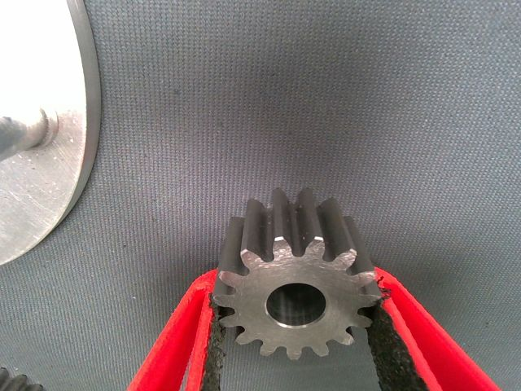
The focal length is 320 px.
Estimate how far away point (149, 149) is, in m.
0.084
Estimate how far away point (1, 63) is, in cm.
6.8
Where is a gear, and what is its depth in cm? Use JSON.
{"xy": [295, 276], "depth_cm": 7.4}
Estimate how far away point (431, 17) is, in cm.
6.8
